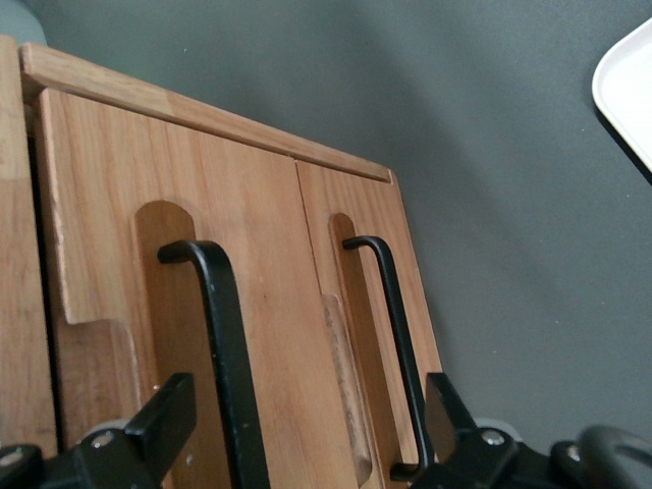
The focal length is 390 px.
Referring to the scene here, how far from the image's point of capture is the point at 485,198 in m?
0.35

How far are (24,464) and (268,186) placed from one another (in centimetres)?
17.5

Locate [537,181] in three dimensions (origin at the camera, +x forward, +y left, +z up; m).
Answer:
(0.330, -0.175, 0.054)

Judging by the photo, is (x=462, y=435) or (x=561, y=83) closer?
(x=462, y=435)

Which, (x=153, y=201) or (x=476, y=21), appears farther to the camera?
(x=476, y=21)

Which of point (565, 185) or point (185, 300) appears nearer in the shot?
point (185, 300)

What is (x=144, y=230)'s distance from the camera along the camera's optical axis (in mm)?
175

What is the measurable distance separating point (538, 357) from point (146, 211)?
32.2cm

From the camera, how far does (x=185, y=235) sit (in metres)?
0.19

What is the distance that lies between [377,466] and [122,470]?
0.675 feet

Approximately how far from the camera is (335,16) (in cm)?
44.3

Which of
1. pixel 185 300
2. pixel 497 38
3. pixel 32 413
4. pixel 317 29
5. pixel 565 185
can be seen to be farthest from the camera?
pixel 317 29

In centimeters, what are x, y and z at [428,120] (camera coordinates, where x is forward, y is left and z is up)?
(38.3, -9.6, 12.2)

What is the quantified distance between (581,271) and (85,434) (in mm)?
340

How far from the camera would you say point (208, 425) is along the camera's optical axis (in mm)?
160

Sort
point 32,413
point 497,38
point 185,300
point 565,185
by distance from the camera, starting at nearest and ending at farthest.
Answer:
point 32,413 < point 185,300 < point 565,185 < point 497,38

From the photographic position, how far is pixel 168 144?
196 millimetres

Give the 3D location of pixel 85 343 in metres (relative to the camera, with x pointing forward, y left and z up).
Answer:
(0.148, 0.093, -0.037)

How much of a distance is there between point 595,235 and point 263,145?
0.26m

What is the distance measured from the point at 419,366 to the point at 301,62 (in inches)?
14.51

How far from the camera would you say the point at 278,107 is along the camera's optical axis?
0.49 meters

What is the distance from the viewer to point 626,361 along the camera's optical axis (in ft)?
0.97

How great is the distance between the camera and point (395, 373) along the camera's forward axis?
11.35 inches
